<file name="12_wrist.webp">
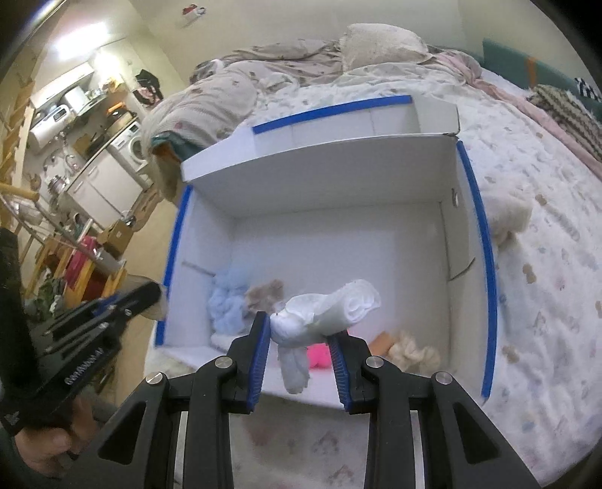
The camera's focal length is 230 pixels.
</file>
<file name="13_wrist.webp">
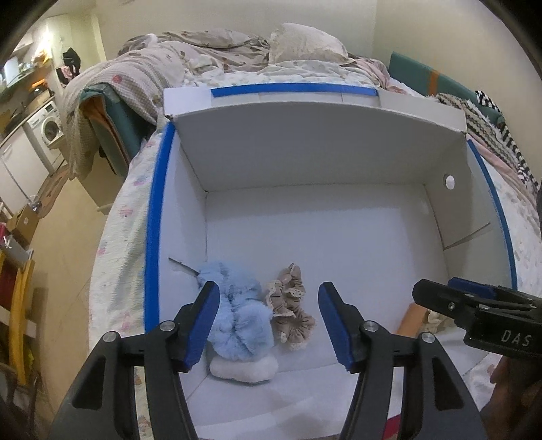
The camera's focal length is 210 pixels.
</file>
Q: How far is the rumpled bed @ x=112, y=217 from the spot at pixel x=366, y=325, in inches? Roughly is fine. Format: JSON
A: {"estimate_in": 14}
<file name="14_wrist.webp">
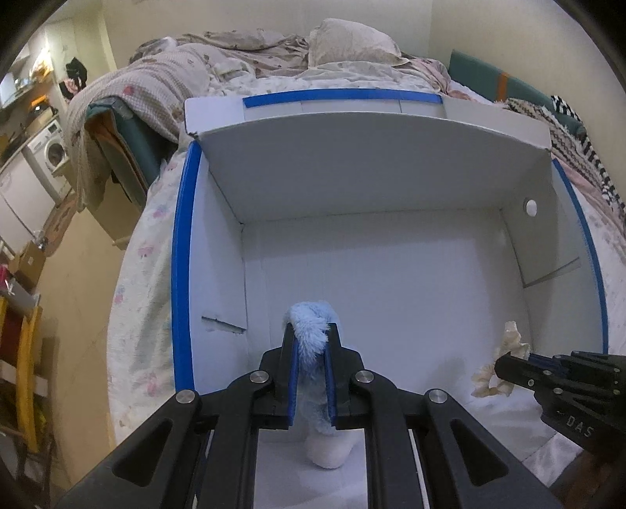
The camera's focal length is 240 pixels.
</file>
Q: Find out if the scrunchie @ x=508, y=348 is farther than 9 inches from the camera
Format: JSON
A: {"estimate": false}
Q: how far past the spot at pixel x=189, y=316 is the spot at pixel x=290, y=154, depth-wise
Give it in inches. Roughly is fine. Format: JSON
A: {"estimate_in": 2}
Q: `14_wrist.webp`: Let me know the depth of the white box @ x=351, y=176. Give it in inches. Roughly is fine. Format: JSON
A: {"estimate_in": 7}
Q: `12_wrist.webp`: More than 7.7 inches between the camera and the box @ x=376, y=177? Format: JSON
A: {"estimate": true}
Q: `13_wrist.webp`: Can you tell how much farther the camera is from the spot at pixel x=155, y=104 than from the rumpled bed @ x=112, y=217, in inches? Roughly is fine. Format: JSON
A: {"estimate_in": 5}
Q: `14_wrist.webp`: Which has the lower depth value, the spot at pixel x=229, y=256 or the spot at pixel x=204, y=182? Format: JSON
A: {"estimate": "spot at pixel x=204, y=182"}
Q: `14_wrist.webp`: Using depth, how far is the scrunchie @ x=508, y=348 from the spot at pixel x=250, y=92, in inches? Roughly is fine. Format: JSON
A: {"estimate_in": 35}
